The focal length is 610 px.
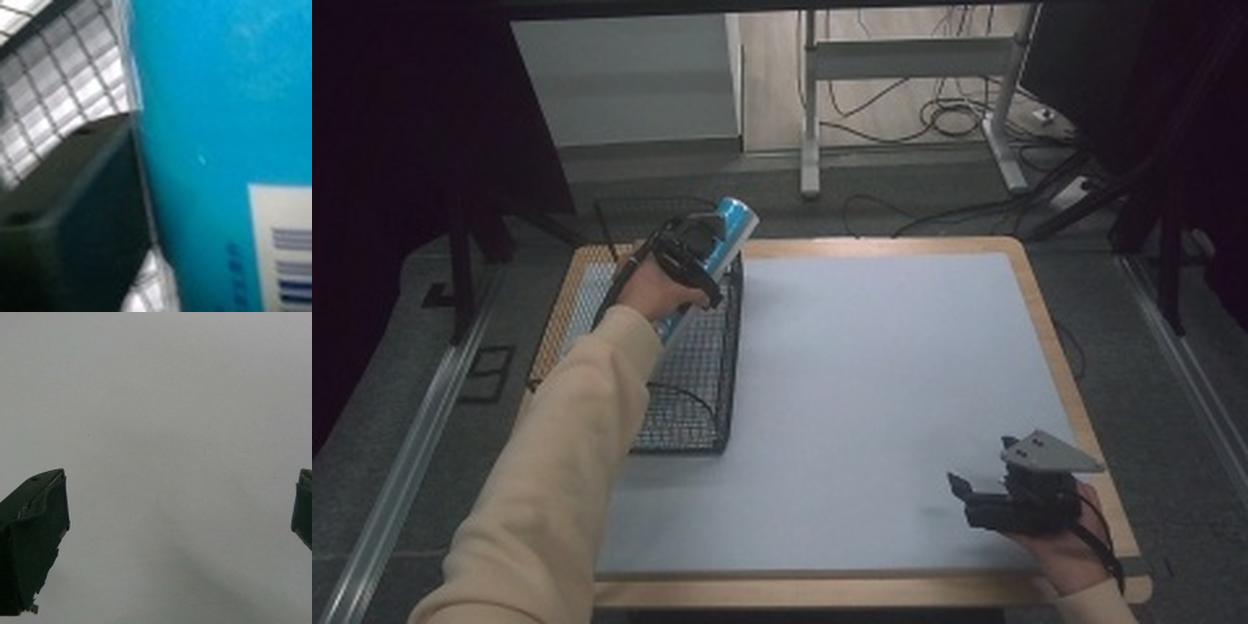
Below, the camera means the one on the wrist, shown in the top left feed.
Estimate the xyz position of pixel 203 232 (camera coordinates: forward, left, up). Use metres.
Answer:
(0.075, -0.006, -0.009)

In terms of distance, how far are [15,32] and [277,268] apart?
22.2 cm

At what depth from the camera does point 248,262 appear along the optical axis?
0.237ft

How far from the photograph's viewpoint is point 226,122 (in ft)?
0.224

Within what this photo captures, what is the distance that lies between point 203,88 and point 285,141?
0.43 inches

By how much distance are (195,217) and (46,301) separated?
0.021m

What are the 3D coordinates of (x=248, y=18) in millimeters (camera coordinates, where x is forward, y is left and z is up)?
(63, -10, 14)

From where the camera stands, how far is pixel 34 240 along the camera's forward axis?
7.8 centimetres

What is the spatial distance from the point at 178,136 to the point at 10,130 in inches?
8.28

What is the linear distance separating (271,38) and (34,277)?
0.041 m

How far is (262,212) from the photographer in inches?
2.73

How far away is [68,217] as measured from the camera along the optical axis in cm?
8.1

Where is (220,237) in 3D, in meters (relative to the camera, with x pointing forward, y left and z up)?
(0.074, -0.008, -0.010)

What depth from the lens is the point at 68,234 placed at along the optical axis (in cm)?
8.0

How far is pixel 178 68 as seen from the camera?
0.232ft

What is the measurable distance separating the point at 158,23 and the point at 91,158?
0.092ft

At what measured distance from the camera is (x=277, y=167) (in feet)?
0.219

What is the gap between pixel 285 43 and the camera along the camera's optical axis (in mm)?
62
